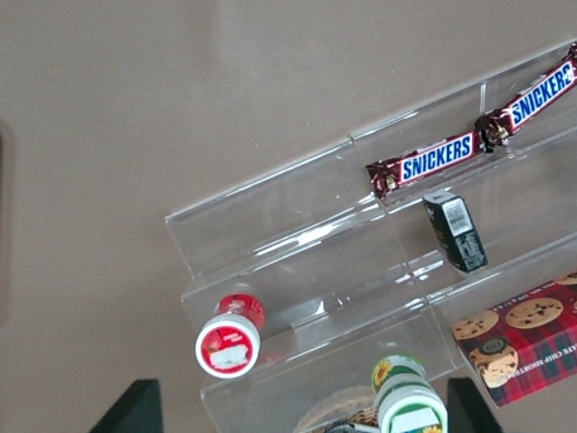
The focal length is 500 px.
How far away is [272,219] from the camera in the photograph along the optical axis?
579mm

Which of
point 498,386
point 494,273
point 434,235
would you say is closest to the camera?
point 498,386

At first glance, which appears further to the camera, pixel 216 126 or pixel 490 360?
pixel 216 126

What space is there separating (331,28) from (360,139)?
126mm

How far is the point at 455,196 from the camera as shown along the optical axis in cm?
45.6

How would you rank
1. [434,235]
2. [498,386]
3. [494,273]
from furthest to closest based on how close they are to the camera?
[434,235]
[494,273]
[498,386]

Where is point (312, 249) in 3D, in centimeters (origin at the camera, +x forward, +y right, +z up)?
(58.1, 2.8, -3.8)

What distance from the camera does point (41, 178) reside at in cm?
58.6

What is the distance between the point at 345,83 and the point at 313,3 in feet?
0.302

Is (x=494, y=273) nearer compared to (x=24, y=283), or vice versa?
(x=494, y=273)

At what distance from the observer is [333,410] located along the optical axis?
0.502 meters

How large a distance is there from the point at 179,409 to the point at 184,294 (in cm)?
18.5

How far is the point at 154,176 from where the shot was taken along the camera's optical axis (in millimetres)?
578

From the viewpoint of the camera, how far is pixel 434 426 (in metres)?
0.333

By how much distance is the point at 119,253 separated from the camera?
0.594 m

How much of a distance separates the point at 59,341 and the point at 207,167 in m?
0.265

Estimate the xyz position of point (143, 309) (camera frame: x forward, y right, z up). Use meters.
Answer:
(0.602, -0.166, -0.108)

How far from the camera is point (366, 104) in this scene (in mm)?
558

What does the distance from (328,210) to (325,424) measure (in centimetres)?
22.8

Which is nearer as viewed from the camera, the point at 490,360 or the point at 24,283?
the point at 490,360

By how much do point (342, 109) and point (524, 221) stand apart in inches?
9.90

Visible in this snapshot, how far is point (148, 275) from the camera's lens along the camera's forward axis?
597 mm

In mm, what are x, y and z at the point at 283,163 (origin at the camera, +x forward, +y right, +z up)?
(569, -5, 60)
